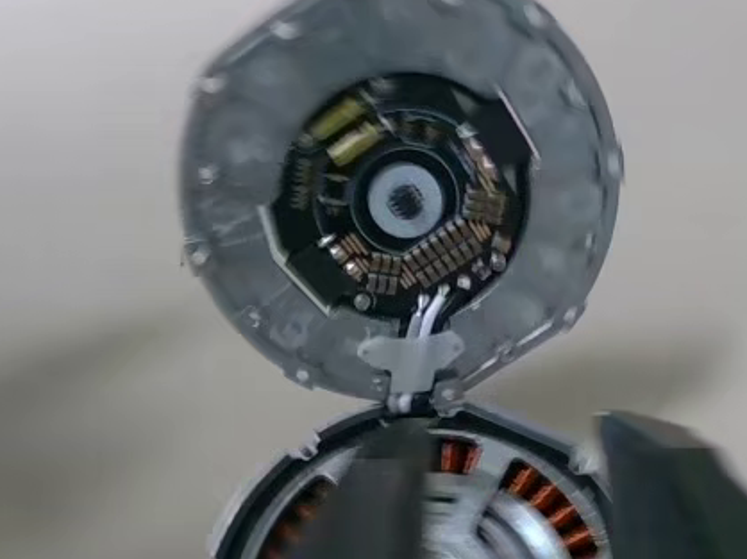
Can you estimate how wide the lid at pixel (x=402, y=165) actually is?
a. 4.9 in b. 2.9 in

b

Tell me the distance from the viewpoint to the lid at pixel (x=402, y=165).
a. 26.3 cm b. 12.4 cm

b

